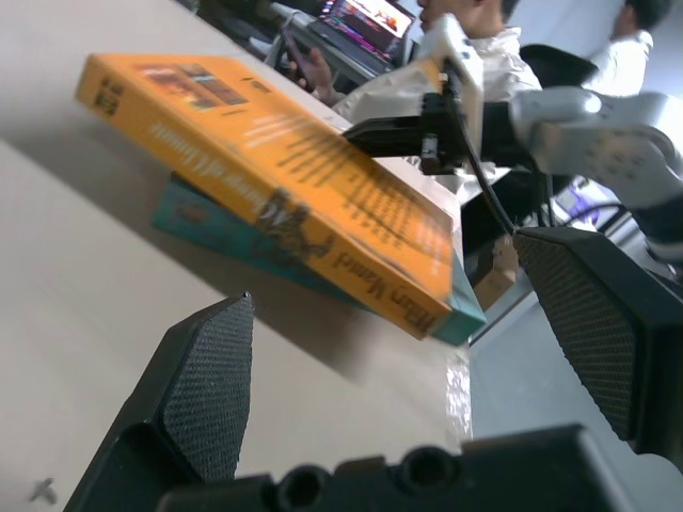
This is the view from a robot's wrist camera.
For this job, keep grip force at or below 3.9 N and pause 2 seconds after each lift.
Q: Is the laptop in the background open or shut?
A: The laptop is open, with its screen lit up.
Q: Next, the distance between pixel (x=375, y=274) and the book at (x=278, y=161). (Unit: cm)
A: 8.1 centimeters
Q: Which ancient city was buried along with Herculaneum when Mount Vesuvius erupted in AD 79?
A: Pompeii was buried along with Herculaneum in that eruption.
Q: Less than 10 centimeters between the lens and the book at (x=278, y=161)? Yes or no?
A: No
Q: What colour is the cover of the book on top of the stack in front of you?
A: The top book's cover is orange.
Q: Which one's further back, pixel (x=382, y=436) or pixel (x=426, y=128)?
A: Pixel (x=426, y=128)
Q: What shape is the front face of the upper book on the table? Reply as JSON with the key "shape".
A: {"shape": "rectangular"}
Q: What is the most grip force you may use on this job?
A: You may use at most 3.9 N of grip force.
